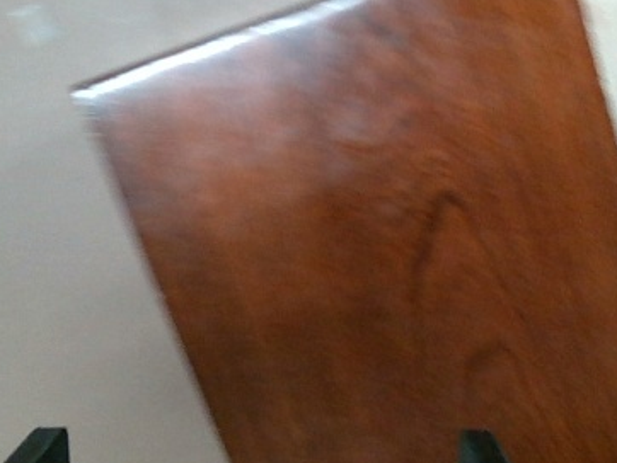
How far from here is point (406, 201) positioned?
34.3 cm

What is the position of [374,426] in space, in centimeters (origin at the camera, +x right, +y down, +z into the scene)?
(3.6, 10.6, 36.7)

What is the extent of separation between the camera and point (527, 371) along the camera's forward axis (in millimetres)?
368

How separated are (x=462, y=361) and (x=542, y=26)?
7.16 inches

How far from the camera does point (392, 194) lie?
0.342 metres

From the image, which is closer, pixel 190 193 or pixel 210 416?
pixel 190 193

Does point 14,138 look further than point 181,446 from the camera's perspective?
No

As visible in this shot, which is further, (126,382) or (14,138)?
(126,382)

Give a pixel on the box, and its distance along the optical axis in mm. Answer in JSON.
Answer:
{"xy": [411, 274], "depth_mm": 351}

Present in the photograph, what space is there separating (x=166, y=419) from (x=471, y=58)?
40.8 cm

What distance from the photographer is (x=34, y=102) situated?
0.518 m

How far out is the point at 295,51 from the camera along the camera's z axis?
0.325 m

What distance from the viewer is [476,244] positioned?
351 millimetres

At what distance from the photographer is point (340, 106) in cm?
33.2

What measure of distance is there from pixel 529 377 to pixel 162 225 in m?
0.215

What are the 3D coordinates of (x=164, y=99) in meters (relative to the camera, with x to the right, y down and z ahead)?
(-0.071, -0.066, 0.324)

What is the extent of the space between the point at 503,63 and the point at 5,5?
1.267ft

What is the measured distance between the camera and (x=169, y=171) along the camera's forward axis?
33.1cm
